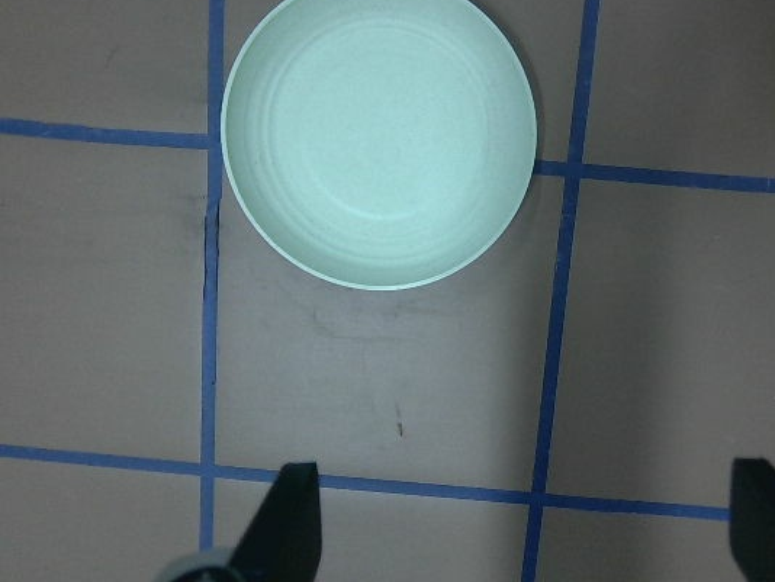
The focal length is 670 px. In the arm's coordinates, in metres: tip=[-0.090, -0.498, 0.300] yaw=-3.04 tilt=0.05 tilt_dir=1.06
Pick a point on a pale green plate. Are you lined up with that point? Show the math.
Pale green plate: at (379, 111)
Spot straight below the gripper: (499, 253)
Offset right in the picture ~ -0.079 m
Offset up in the picture ~ 0.097 m
Picture right, in the arm's axes = (cos(yaw), sin(yaw)) = (cos(-3.04), sin(-3.04)) = (-0.995, -0.101)
Picture up, in the arm's axes = (-sin(yaw), cos(yaw)) = (0.101, -0.995)
Move = offset right * picture right + offset up * picture up = -0.079 * (-0.995, -0.101) + 0.097 * (0.101, -0.995) = (0.088, -0.089) m
Goal = tip + move = (-0.090, -0.498) + (0.088, -0.089) = (-0.002, -0.587) m
Distance to move = sqrt(0.088**2 + (-0.089)**2) = 0.125 m
Lined up (within 0.02 m)? 0.125 >= 0.02, so no
